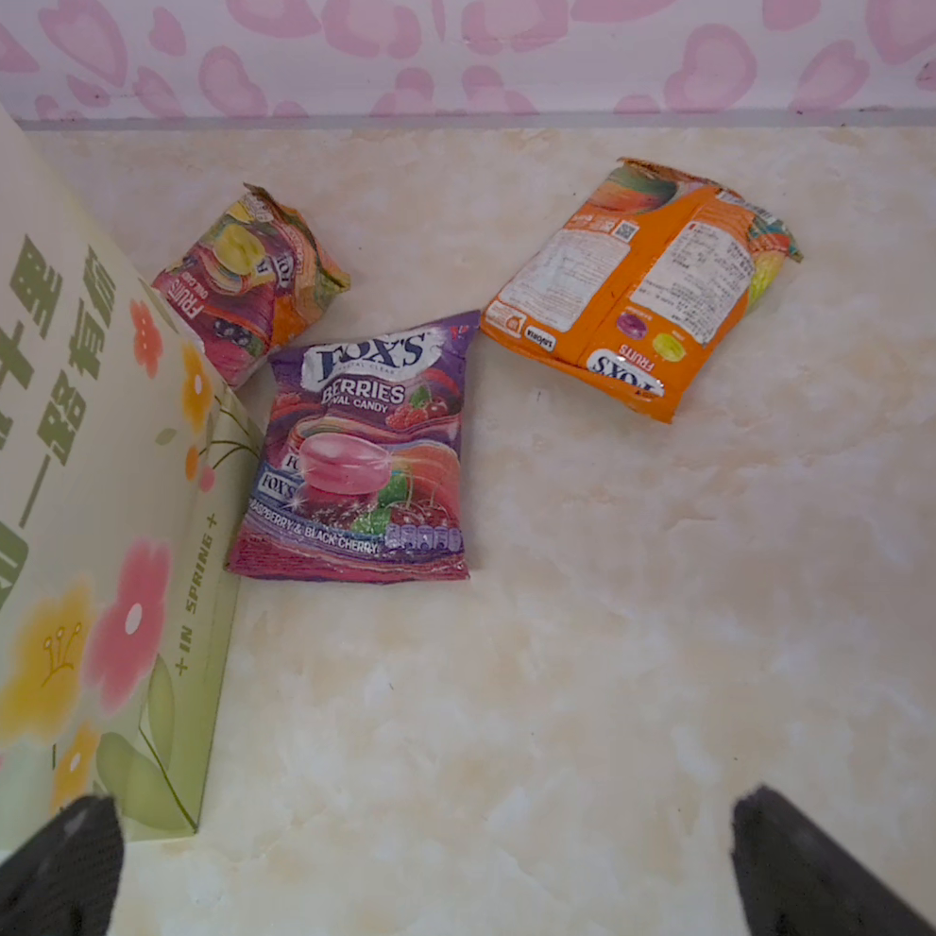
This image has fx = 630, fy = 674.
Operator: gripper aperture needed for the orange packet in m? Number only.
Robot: 0.120
